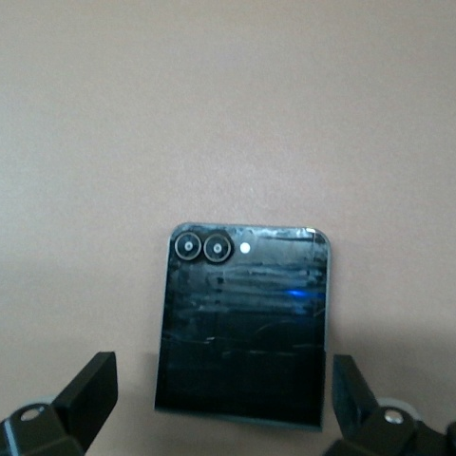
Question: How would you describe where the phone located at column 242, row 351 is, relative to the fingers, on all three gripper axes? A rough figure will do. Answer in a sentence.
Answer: The fingertips need to go 7 mm to the right, 6 mm up and 2 mm back.

